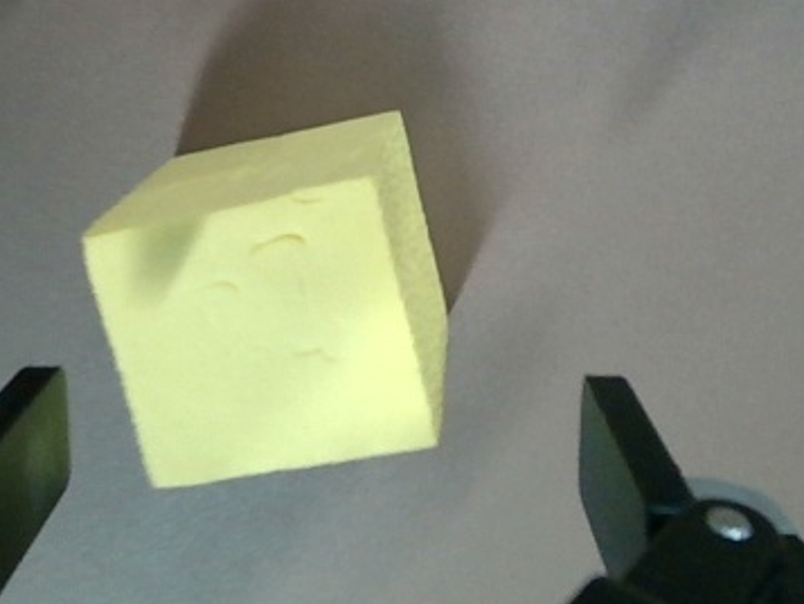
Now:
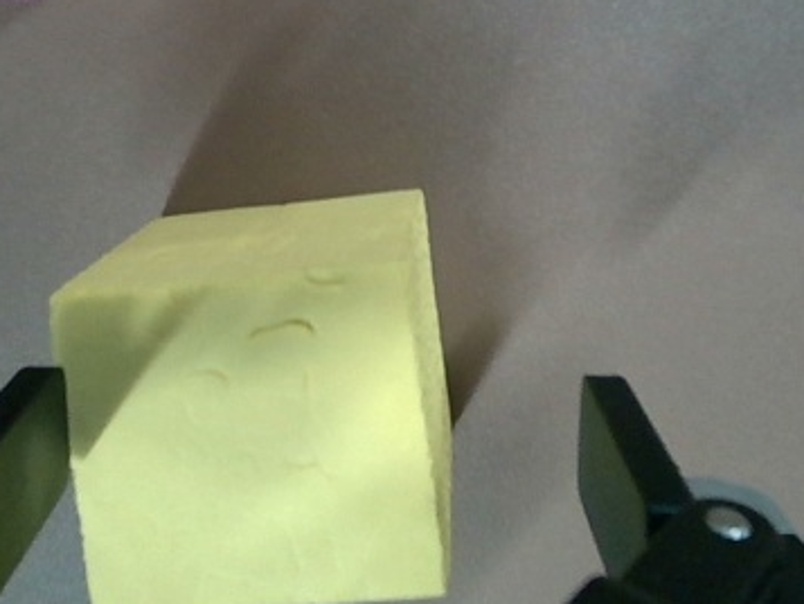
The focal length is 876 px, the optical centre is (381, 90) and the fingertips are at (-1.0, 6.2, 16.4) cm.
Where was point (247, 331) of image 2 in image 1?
[249, 248]
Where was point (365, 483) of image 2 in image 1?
[361, 363]
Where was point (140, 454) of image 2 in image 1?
[173, 354]
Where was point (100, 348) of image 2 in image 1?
[129, 273]
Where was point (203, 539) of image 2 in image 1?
[233, 418]
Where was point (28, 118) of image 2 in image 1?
[48, 82]
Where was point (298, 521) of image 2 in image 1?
[308, 398]
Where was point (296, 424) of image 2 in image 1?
[299, 320]
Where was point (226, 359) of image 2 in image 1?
[234, 272]
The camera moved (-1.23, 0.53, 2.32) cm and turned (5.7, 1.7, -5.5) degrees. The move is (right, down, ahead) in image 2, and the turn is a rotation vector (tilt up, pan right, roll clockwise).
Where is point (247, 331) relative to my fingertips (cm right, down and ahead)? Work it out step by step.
Same point in image 1: (249, 248)
Lens distortion: small
With the camera's turn undone = (249, 248) rotated by (-5.7, -1.7, 5.5) degrees = (200, 326)
Parallax in x = 200 - 247 = -47 px
Pixels from centre = 200 - 381 = -181 px
Depth = (focal length * move right - pixels from centre * move ahead) / parallax = (876 * (-1.23) - (-181) * 2.32) / (-47) = (-1077.48 - (-419.92)) / (-47) = -657.56 / (-47) = 14.0 cm
Right of the camera = (x - centre x) * depth / focal length = (247 - 381) * 14.0 / 876 = -2.1 cm
Down from the camera = (y - centre y) * depth / focal length = (331 - 90) * 14.0 / 876 = 3.9 cm
From the fingertips = (right, down, depth) - fingertips = (-2.1, 3.9, 14.0) - (-1.0, 6.2, 16.4) = (-1.1, -2.3, -2.4) cm
Between the fingers? no
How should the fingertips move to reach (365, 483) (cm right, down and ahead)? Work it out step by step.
Same point in image 1: (361, 363)
Lens distortion: small
With the camera's turn undone = (361, 363) rotated by (-5.7, -1.7, 5.5) degrees = (302, 458)
Parallax in x = 302 - 365 = -63 px
Pixels from centre = 302 - 381 = -79 px
Depth = (focal length * move right - pixels from centre * move ahead) / parallax = (876 * (-1.23) - (-79) * 2.32) / (-63) = (-1077.48 - (-183.28)) / (-63) = -894.2 / (-63) = 14.2 cm
Right of the camera = (x - centre x) * depth / focal length = (365 - 381) * 14.2 / 876 = -0.3 cm
Down from the camera = (y - centre y) * depth / focal length = (483 - 90) * 14.2 / 876 = 6.4 cm
From the fingertips = (right, down, depth) - fingertips = (-0.3, 6.4, 14.2) - (-1.0, 6.2, 16.4) = (0.7, 0.2, -2.2) cm
Between the fingers? yes
